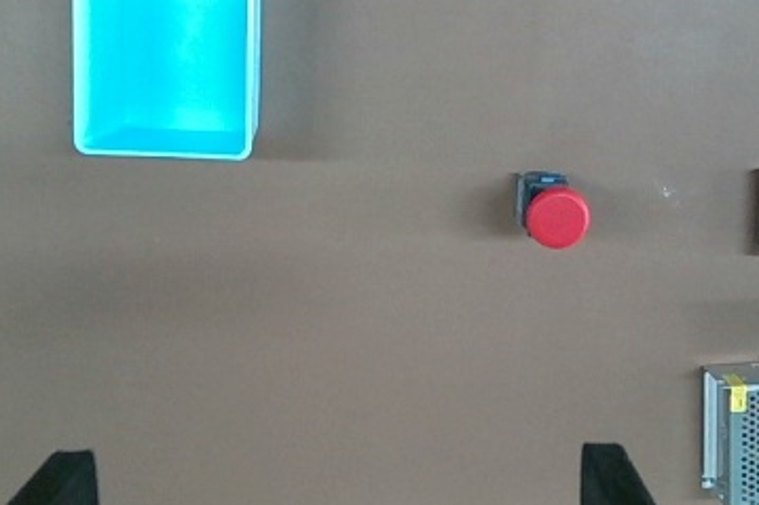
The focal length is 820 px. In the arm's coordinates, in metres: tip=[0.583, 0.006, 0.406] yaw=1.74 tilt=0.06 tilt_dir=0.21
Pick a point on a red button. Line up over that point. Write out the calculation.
Red button: at (561, 212)
Where the gripper would land: (380, 159)
Error right in the image ≈ 0.113 m
Error up in the image ≈ -0.023 m
Image right, in the arm's axes = (cos(yaw), sin(yaw)) = (cos(1.74), sin(1.74)) = (-0.168, 0.986)
Image up, in the arm's axes = (-sin(yaw), cos(yaw)) = (-0.986, -0.168)
Move = error right · image right + error up · image up = 0.113 · (-0.168, 0.986) + (-0.023) · (-0.986, -0.168) = (0.004, 0.115) m
Target = tip + move = (0.583, 0.006) + (0.004, 0.115) = (0.587, 0.121) m
Distance to move = √(0.004² + 0.115²) = 0.115 m
Lined up before moving (within 0.02 m)? 0.115 ≥ 0.02, so no
